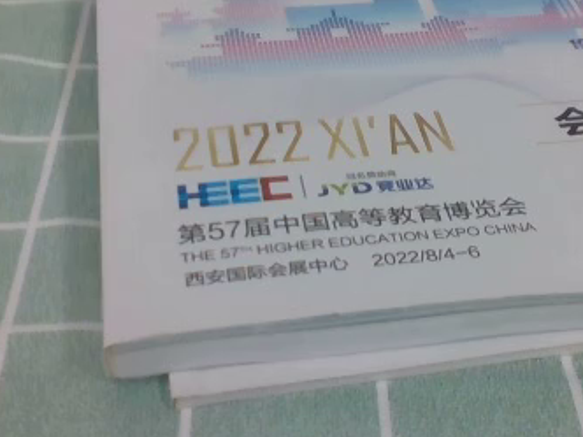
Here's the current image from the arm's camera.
* **the spot at pixel [169, 344] depth from viewpoint:** 25.6 cm
* **closer to viewer the spot at pixel [475, 130] vs the spot at pixel [104, 344]:** the spot at pixel [104, 344]
* **closer one (the spot at pixel [374, 136], the spot at pixel [431, 427]):** the spot at pixel [431, 427]
